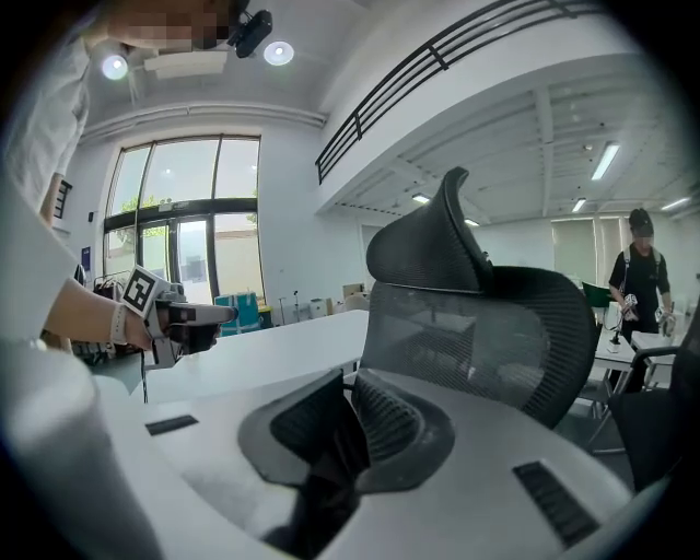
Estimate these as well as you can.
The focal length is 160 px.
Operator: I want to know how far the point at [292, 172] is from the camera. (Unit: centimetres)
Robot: 302.1 cm.
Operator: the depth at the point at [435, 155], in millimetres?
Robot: 1813 mm.
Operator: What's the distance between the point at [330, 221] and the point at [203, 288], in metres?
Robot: 2.972 m.
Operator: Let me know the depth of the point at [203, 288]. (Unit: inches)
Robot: 100.0 in.
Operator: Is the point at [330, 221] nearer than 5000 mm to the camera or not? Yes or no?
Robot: Yes.
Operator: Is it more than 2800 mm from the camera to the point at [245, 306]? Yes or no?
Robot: No.
